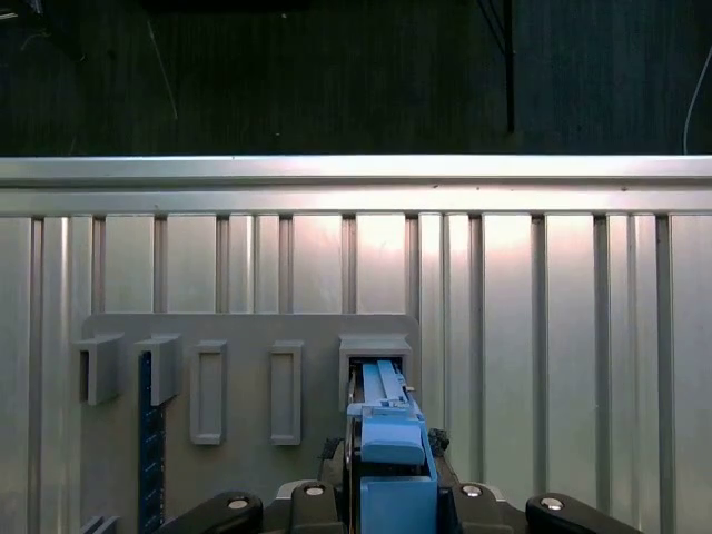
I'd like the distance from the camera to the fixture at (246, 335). It's 265 mm away.
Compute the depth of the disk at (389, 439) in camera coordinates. 120 mm.
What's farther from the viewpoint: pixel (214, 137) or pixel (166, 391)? Pixel (214, 137).
